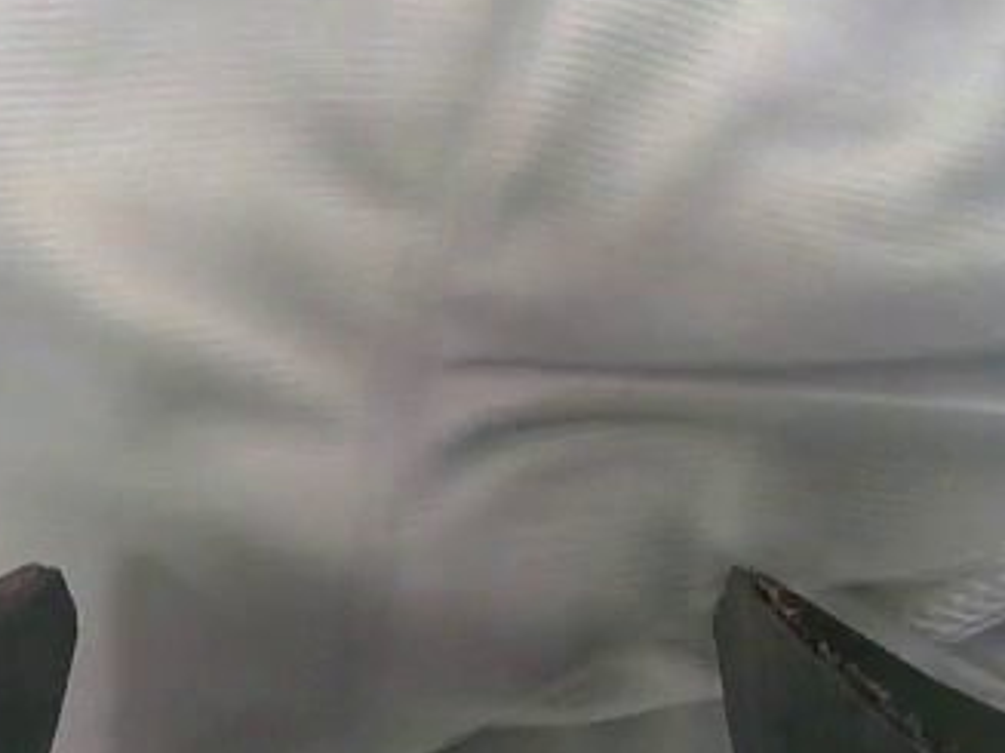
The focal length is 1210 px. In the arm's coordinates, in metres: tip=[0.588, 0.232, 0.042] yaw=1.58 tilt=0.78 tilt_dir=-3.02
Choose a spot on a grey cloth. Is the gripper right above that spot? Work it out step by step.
Grey cloth: pixel (447, 179)
Going straight down, the gripper lands at: (411, 566)
Offset right in the image ≈ 0.004 m
Offset up in the image ≈ 0.052 m
Image right, in the arm's axes = (cos(yaw), sin(yaw)) = (cos(1.58), sin(1.58)) = (-0.009, 1.000)
Image up, in the arm's axes = (-sin(yaw), cos(yaw)) = (-1.000, -0.009)
Move = offset right · image right + offset up · image up = 0.004 · (-0.009, 1.000) + 0.052 · (-1.000, -0.009) = (-0.052, 0.004) m
New position = tip + move = (0.588, 0.232) + (-0.052, 0.004) = (0.536, 0.236) m
Distance to move = √((-0.052)² + 0.004²) = 0.052 m
Lined up (within 0.02 m)? 0.052 ≥ 0.02, so no
